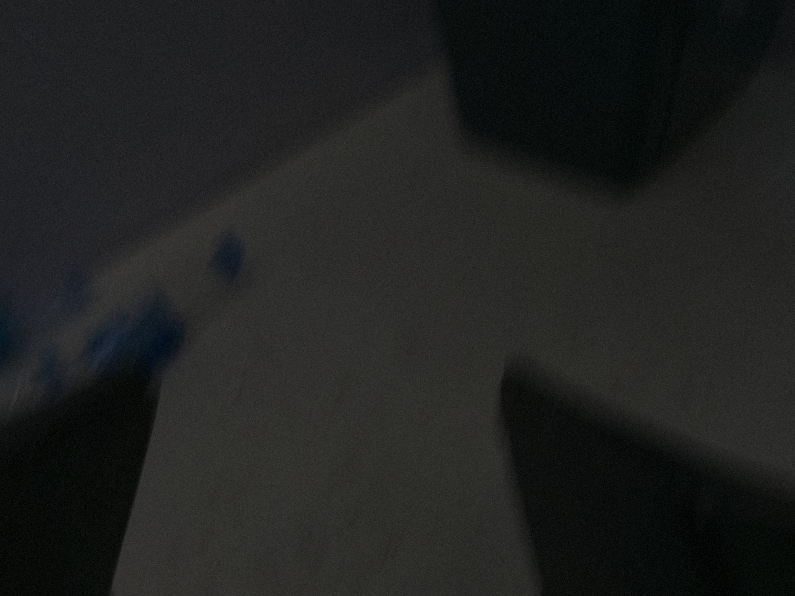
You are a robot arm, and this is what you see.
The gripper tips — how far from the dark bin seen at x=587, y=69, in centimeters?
about 44.0 cm
